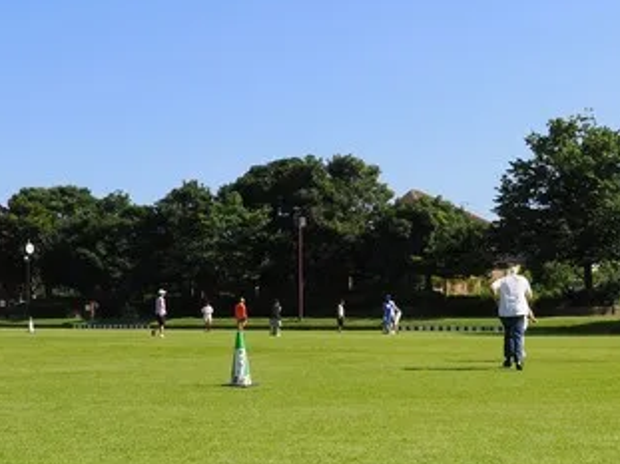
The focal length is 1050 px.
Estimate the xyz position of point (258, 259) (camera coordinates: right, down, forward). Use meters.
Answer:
(-3.63, 2.00, 74.89)

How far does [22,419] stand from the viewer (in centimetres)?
1079

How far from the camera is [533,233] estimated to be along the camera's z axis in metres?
62.6

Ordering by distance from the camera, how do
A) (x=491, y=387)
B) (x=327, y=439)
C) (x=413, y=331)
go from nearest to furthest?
1. (x=327, y=439)
2. (x=491, y=387)
3. (x=413, y=331)

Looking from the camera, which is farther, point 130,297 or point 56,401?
point 130,297

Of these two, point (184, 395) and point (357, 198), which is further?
point (357, 198)

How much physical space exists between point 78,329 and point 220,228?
21.3 meters

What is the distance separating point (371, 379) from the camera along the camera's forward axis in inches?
621

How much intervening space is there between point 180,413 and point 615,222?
5430 cm

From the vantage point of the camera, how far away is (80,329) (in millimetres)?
52392

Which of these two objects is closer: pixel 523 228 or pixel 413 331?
pixel 413 331

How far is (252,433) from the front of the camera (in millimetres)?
9466

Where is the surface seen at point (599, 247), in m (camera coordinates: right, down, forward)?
(17.45, 0.97, 62.23)

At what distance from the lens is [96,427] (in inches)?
394

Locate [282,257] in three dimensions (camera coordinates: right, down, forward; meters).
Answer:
(-1.92, 1.84, 74.28)

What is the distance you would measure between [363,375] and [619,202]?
4838 centimetres

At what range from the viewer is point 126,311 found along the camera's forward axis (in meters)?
74.2

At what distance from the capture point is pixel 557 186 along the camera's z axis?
63.0 meters

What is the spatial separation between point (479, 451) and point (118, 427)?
363 cm

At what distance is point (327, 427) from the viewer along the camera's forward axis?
32.3 feet

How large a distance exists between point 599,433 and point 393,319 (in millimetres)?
32563

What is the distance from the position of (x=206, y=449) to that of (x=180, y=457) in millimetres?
421

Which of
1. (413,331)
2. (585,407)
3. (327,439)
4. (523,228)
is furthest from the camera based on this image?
(523,228)
